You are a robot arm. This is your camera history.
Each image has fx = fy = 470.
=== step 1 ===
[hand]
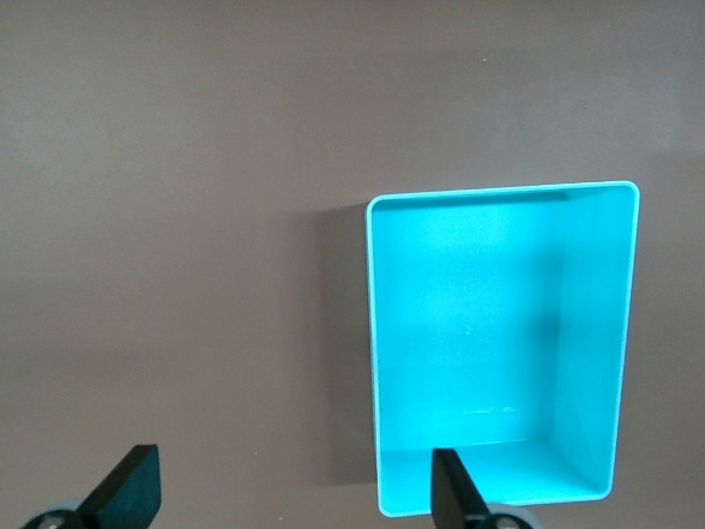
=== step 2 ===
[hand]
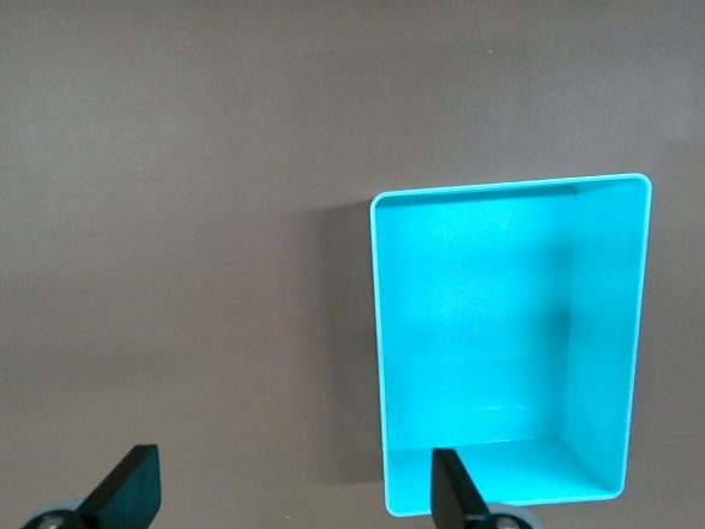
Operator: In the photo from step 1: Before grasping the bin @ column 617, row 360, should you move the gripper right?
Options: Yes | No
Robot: Yes
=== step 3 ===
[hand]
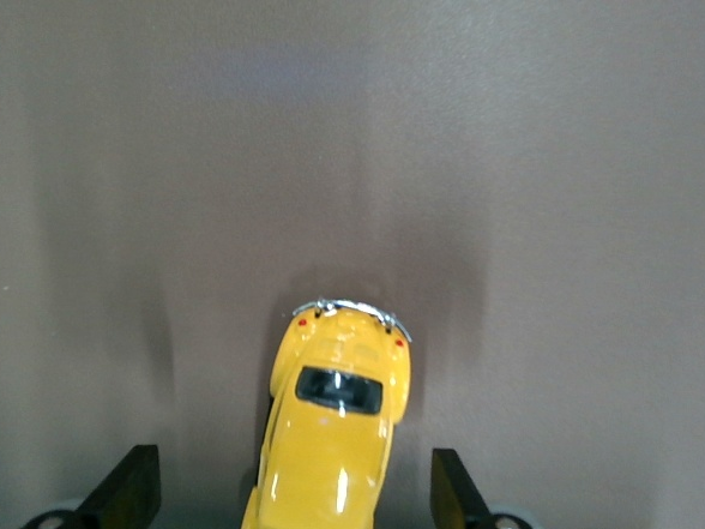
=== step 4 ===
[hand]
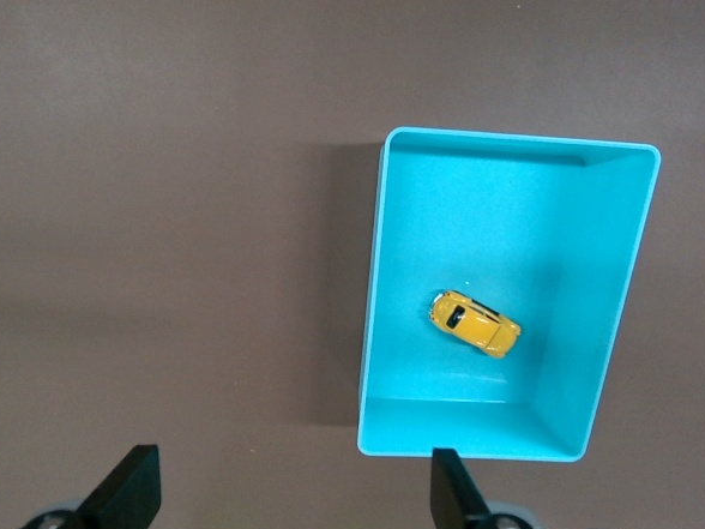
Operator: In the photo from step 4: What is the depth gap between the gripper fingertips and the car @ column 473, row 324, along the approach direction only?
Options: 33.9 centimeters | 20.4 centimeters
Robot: 33.9 centimeters
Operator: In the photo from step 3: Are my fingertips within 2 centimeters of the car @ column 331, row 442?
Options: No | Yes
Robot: No
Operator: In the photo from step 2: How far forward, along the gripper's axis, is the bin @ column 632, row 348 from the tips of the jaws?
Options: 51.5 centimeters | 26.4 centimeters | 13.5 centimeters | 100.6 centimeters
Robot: 26.4 centimeters
